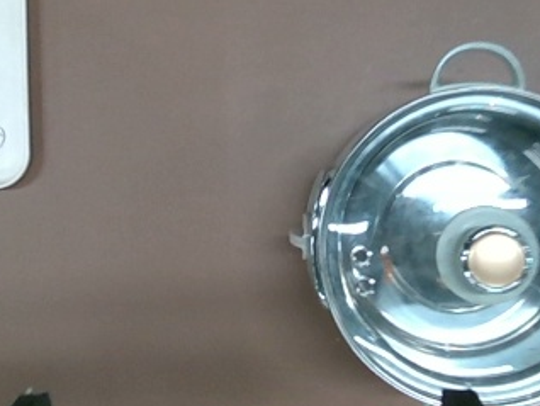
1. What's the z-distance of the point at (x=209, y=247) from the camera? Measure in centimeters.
about 64 cm
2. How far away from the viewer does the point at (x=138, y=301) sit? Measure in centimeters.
about 64 cm
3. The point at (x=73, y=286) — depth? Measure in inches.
about 26 in
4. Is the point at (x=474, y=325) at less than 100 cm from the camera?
yes
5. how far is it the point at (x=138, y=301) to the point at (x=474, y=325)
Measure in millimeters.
about 312 mm
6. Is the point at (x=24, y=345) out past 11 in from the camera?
yes
